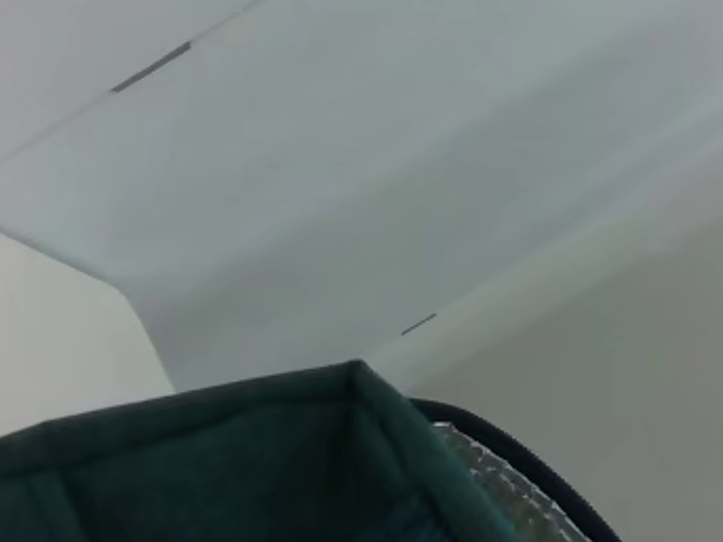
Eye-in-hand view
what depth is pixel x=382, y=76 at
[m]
Approximately 0.708 metres.
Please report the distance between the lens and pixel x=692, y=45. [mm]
Somewhere near 888 millimetres.
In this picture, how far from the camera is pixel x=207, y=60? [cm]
Pixel x=207, y=60 sits about 60.4 centimetres away.
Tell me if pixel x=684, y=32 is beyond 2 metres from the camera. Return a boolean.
False
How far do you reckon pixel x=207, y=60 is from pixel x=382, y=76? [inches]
Estimated: 5.2 inches.
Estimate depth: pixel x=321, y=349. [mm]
Close to 1141 millimetres.
